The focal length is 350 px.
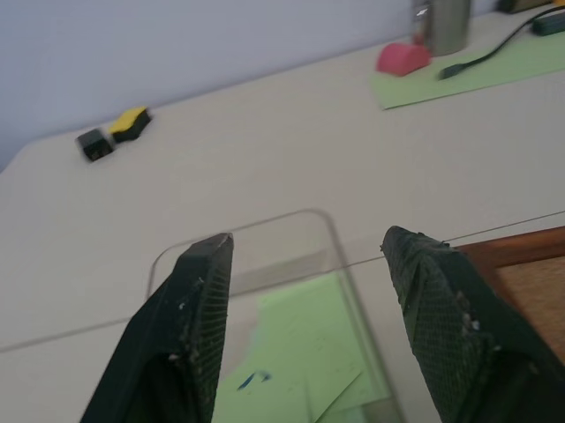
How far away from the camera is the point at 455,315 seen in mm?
63

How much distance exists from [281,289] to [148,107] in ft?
1.529

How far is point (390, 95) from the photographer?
40.6 centimetres

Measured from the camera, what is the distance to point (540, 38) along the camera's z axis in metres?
0.425

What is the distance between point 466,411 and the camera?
64mm

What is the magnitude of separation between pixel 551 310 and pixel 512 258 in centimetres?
3.3

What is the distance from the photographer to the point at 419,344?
82 millimetres

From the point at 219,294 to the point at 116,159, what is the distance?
1.466ft

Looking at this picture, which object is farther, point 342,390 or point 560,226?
point 560,226

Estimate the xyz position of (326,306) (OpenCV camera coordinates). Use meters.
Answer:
(0.025, 0.052, 0.196)

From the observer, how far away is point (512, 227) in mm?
219

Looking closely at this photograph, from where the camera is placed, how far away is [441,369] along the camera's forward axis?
0.232ft

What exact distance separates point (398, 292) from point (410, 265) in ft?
0.052

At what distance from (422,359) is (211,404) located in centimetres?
4.9

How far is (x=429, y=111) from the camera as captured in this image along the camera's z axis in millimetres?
358

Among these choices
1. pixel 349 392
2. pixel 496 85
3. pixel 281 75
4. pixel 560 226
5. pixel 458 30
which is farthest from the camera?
pixel 281 75

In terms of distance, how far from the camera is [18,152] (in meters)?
0.587

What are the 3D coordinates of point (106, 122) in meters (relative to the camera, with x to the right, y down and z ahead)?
(-0.293, -0.155, 0.574)

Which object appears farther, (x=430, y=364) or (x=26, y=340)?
(x=26, y=340)

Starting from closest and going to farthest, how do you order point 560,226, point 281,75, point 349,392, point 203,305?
point 203,305
point 349,392
point 560,226
point 281,75

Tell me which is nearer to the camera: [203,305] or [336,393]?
[203,305]

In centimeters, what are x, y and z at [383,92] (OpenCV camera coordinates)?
(12.3, -14.9, 41.6)

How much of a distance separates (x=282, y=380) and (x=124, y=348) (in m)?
0.129
